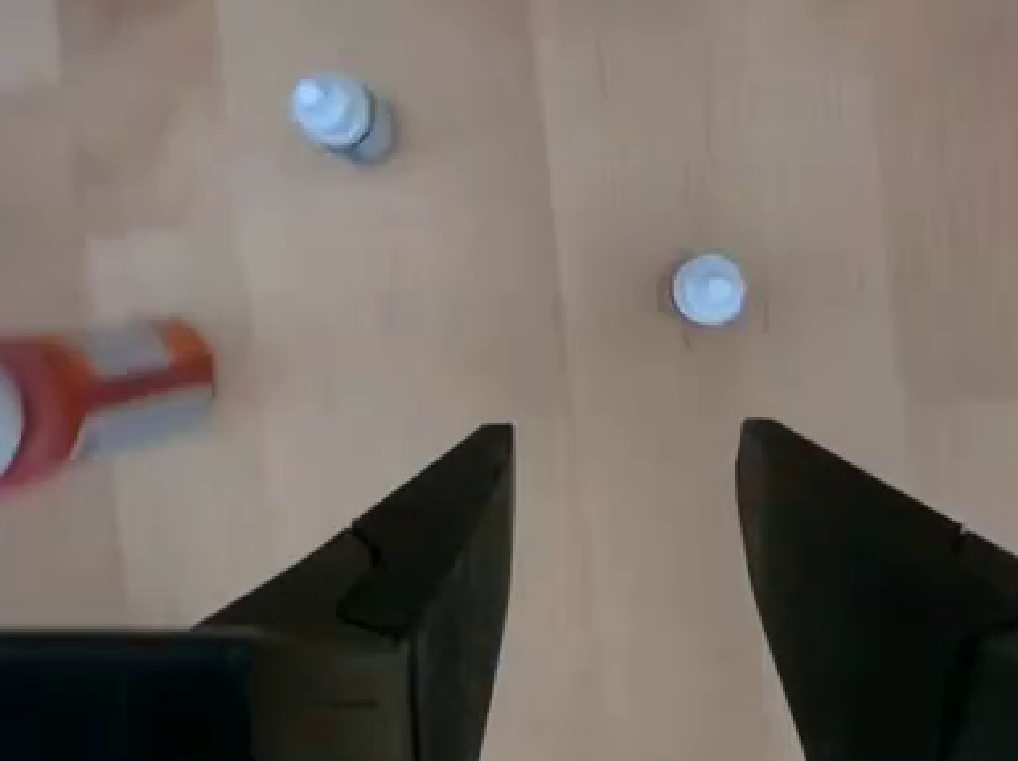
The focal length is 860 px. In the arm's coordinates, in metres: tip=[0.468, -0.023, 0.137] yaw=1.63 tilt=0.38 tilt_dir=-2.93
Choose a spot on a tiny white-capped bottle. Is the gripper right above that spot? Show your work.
Tiny white-capped bottle: pixel (342, 114)
Where the gripper would land: (623, 391)
Gap right in the image ~ -0.069 m
Gap up in the image ~ 0.070 m
Image right, in the arm's axes = (cos(yaw), sin(yaw)) = (cos(1.63), sin(1.63)) = (-0.059, 0.998)
Image up, in the arm's axes = (-sin(yaw), cos(yaw)) = (-0.998, -0.059)
Move = gap right * image right + gap up * image up = -0.069 * (-0.059, 0.998) + 0.070 * (-0.998, -0.059) = (-0.066, -0.073) m
New position = tip + move = (0.468, -0.023) + (-0.066, -0.073) = (0.402, -0.096) m
Length of the move = sqrt((-0.066)**2 + (-0.073)**2) = 0.098 m
Lined up (within 0.02 m)? 0.098 >= 0.02, so no
